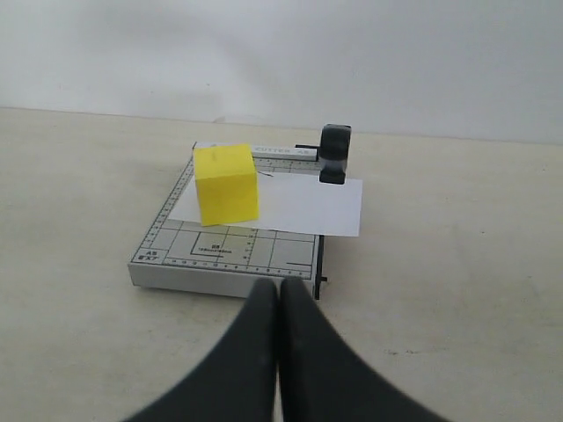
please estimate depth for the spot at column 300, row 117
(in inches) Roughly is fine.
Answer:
Looks like 27 in.
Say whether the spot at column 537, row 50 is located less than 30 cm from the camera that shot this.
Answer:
No
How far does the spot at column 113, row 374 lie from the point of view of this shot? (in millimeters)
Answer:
Estimated at 360 mm.
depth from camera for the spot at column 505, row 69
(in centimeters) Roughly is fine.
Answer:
Roughly 59 cm from the viewpoint.
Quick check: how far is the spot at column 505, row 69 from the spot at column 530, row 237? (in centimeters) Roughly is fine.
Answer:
My estimate is 24 cm.
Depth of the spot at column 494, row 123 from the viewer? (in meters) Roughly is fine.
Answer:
It's roughly 0.64 m from the lens.
